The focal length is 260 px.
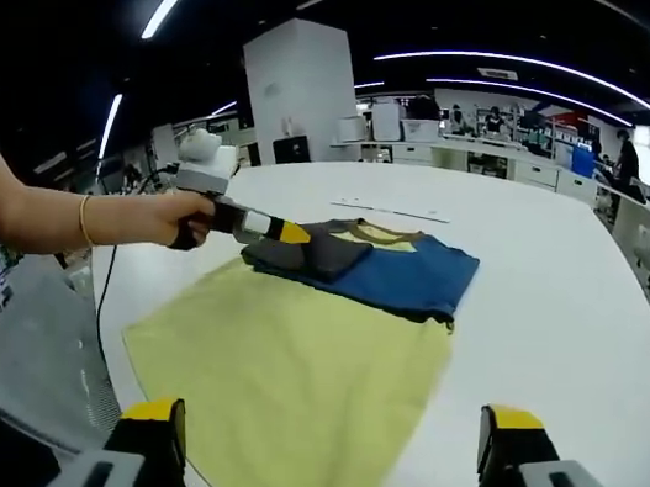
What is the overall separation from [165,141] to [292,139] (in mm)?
4530

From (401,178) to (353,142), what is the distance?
1951 millimetres

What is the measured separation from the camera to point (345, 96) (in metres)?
3.021

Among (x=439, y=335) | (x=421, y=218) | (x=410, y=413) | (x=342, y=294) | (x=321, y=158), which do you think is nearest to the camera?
(x=410, y=413)

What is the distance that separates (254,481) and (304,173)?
43.14 inches

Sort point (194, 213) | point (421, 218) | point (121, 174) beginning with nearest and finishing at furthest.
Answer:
point (194, 213) < point (421, 218) < point (121, 174)

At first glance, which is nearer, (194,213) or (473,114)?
(194,213)

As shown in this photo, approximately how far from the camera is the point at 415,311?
257 millimetres

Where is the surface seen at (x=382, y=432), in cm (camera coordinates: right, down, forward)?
(4.2, 13.2, 14.6)

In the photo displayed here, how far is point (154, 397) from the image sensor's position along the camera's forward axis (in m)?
0.184

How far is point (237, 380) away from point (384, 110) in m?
2.562

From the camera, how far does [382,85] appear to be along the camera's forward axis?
560.6 cm

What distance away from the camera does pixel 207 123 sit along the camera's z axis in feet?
17.735

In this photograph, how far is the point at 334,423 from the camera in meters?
0.157

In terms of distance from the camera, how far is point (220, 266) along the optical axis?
408 mm

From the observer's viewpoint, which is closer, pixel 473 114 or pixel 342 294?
pixel 342 294

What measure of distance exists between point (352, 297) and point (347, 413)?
0.145 meters

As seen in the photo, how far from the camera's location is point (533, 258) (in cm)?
32.6

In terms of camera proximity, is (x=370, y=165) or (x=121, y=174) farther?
(x=121, y=174)

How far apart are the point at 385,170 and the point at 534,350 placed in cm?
88.7

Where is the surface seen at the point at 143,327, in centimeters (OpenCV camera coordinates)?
(-25.5, 10.6, 28.6)

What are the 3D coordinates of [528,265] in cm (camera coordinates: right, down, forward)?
(31.1, 2.0, 31.0)

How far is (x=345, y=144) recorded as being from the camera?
8.692ft
